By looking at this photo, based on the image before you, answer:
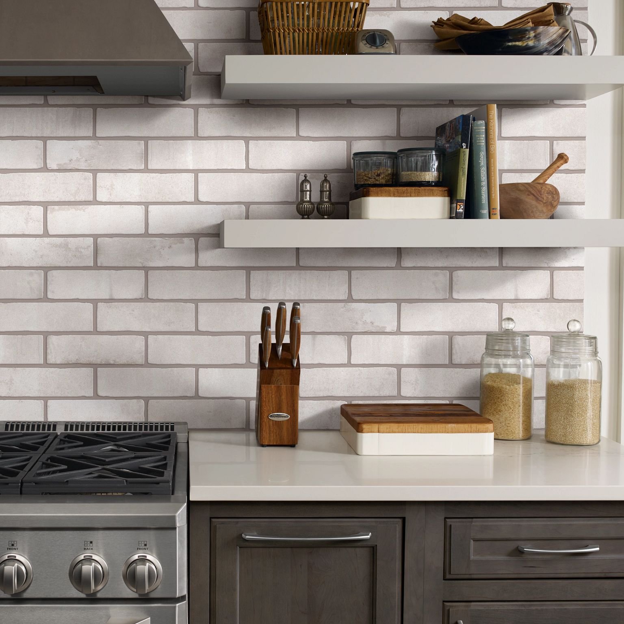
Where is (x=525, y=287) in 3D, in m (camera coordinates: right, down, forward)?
(0.65, -0.08, 2.08)

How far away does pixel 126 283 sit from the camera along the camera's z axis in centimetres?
202

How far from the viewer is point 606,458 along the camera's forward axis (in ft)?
5.61

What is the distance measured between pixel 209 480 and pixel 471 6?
1.56 meters

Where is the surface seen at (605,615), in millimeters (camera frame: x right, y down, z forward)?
(642, 665, 1491)

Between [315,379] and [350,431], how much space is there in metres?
0.29

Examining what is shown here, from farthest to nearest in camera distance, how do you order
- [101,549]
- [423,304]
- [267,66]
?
[423,304]
[267,66]
[101,549]

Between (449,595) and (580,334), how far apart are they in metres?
0.86

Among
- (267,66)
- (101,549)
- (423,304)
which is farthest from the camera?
(423,304)

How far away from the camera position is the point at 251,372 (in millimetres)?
2053

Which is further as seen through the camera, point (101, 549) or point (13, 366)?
point (13, 366)

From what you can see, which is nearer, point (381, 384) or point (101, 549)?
point (101, 549)

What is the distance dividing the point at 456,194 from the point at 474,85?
0.29 metres

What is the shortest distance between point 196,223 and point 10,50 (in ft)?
2.22

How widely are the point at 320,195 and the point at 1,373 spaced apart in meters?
1.08

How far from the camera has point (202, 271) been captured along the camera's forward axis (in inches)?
80.0

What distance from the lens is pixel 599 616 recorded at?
149 centimetres

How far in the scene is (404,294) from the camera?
6.79 ft

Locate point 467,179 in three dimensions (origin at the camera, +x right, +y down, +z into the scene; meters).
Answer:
(0.42, -0.36, 1.84)

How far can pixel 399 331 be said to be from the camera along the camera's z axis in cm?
207

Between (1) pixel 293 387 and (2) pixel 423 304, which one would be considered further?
(2) pixel 423 304

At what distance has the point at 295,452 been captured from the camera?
5.73 ft

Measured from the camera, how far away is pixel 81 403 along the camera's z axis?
202 centimetres
